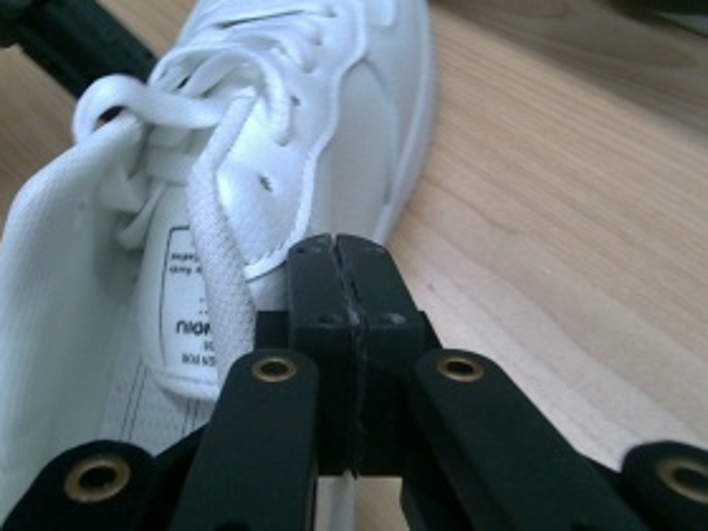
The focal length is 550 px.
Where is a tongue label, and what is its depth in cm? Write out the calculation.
Position in the image: (185, 309)
Edge pixels: (176, 229), (190, 374)
Apparent span = √((190 - 176)² + (374 - 229)²) = 146 px
Actual span ≈ 3.8 cm
Depth = focal length · actual span / apparent span = 550 · 3.8 / 146 = 14.3 cm
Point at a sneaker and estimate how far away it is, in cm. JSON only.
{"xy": [256, 152], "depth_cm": 13.7}
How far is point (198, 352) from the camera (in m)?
0.129
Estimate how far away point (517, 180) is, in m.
0.196
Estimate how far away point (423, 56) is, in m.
0.187
